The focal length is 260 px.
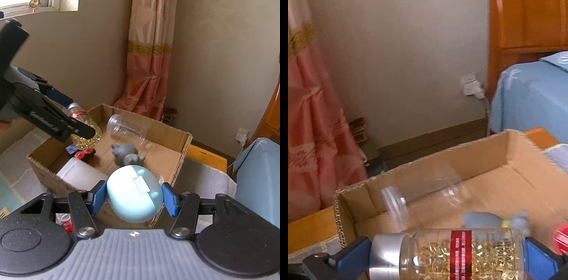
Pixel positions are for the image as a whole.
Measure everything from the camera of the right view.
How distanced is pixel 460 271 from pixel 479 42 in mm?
1157

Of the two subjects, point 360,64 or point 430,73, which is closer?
point 360,64

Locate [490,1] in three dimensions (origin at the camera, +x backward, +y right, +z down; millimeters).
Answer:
(-906, 238, -569)

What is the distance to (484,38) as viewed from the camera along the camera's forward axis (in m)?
1.117

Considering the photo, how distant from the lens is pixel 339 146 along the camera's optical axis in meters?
0.837

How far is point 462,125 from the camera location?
4.417ft

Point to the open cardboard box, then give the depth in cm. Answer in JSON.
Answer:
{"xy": [423, 169], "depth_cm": 30.4}

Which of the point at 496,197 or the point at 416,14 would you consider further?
the point at 416,14

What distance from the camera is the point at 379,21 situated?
91.5 cm

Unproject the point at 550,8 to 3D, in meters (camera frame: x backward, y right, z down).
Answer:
(-0.934, 0.520, -0.609)

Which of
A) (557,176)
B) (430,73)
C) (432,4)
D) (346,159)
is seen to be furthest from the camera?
(430,73)

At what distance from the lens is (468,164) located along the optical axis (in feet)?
1.101

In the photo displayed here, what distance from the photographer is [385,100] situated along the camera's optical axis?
111.0 centimetres

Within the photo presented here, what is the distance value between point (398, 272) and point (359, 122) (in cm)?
99.7

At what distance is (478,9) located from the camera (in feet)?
3.360

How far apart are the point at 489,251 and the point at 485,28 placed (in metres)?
1.152

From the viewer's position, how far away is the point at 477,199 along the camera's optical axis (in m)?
0.321

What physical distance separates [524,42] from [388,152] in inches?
31.42
